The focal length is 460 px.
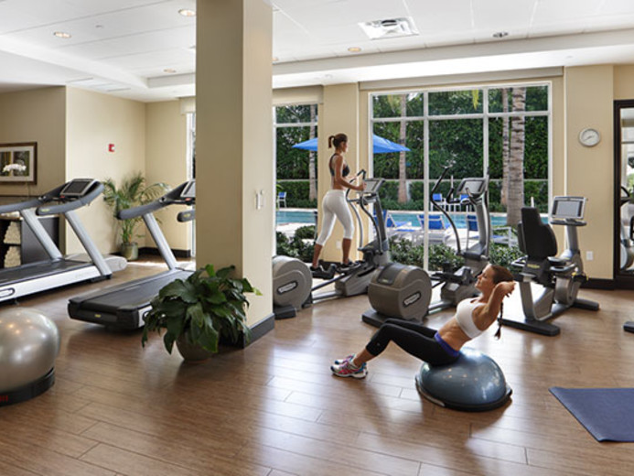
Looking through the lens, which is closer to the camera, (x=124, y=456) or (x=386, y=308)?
(x=124, y=456)

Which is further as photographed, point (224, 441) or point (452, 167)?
point (452, 167)

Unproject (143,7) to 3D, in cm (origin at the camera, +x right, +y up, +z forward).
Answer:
(-165, 218, 443)

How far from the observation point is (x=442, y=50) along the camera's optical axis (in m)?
5.57

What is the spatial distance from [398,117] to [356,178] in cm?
177

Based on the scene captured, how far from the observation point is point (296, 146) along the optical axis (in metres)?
7.57

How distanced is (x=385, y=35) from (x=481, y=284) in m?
3.63

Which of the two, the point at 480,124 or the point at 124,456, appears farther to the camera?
the point at 480,124

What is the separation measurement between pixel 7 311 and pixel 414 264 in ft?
17.5

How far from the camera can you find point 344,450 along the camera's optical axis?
2.23 meters

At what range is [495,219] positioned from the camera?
6.66 meters

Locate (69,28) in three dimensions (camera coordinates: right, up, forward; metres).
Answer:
(-2.68, 2.26, 5.07)

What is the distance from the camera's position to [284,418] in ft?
8.37

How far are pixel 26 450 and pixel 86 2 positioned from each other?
3875 millimetres

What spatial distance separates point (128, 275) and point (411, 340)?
16.6 ft

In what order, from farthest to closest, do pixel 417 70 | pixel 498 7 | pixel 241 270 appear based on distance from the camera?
pixel 417 70
pixel 498 7
pixel 241 270

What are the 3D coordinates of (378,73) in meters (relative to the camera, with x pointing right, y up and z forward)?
(0.84, 2.24, 6.30)

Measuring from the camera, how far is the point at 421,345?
271 centimetres

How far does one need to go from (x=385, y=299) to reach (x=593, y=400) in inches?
73.3

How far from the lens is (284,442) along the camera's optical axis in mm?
2313

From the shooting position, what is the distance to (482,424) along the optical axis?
248 cm

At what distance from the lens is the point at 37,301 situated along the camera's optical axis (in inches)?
209

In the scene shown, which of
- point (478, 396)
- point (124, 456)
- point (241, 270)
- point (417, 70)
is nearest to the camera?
point (124, 456)
